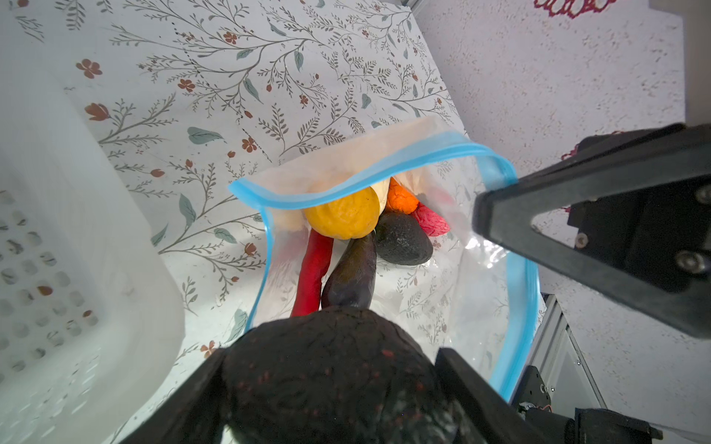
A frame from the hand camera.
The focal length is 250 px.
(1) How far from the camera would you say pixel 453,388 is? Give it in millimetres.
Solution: 79 millimetres
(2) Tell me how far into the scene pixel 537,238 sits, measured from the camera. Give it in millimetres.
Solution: 90 millimetres
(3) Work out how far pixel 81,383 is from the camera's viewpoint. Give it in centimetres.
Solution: 17 centimetres
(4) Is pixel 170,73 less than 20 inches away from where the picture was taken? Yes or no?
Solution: yes
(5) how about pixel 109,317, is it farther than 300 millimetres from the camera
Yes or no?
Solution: no
